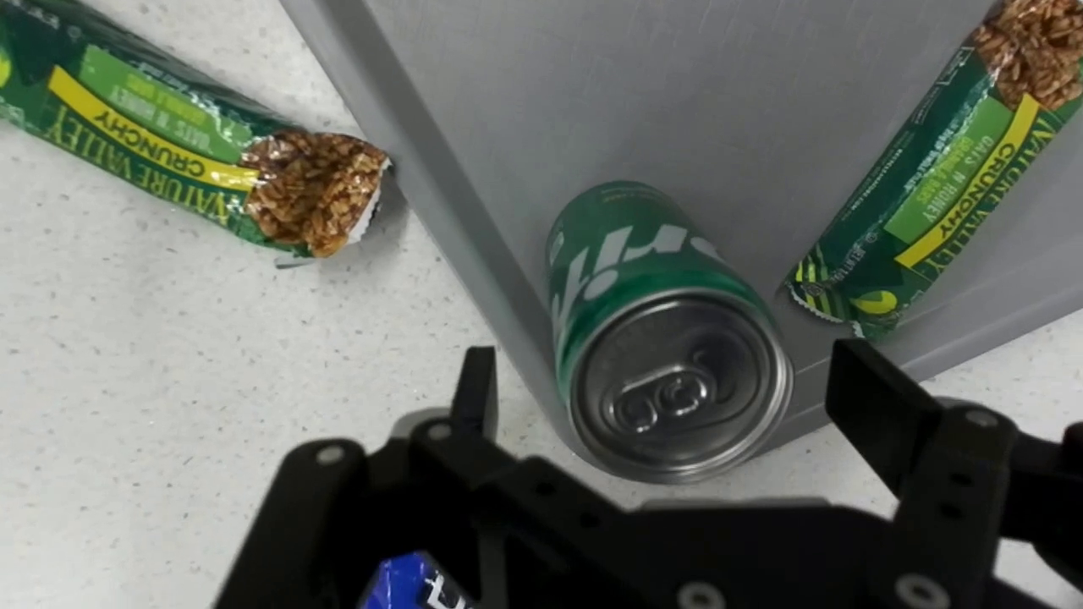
[request] From this photo, how wide is the green Sprite can, in mm?
[reply] 50
[request] Could you tell me how far apart the green Sprite can at x=674, y=369 and the green-wrapped granola bar at x=991, y=115 really are, in mm?
[reply] 154
[request] Report the depth value at the green-wrapped granola bar at x=991, y=115. (in mm)
[reply] 205
